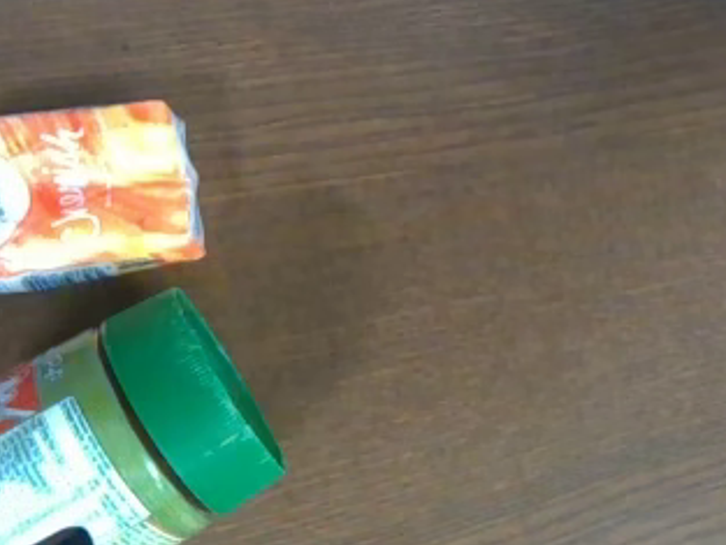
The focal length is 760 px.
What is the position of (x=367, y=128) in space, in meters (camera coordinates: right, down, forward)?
(0.003, -0.054, 0.290)

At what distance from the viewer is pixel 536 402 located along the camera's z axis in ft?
0.89

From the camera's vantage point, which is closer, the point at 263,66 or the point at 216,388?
the point at 216,388

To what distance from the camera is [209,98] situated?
0.29m

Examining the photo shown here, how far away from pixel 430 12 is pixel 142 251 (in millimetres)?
143

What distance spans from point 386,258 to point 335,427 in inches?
2.50

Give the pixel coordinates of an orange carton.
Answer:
[61,195]

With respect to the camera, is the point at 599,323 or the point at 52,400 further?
the point at 599,323

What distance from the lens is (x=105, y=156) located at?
0.26 m

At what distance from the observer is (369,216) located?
28.3 cm

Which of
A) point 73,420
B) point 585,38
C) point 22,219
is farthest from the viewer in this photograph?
point 585,38

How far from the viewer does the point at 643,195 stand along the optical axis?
11.27 inches

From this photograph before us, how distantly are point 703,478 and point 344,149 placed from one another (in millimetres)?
183

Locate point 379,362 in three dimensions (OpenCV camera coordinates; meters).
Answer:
(0.007, 0.033, 0.272)

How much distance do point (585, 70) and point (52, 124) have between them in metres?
0.19

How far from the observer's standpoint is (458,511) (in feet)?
0.86

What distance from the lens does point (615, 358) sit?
0.27 m

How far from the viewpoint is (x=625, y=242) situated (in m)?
0.28

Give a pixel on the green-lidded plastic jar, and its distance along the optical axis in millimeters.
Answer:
(84, 451), 200 millimeters
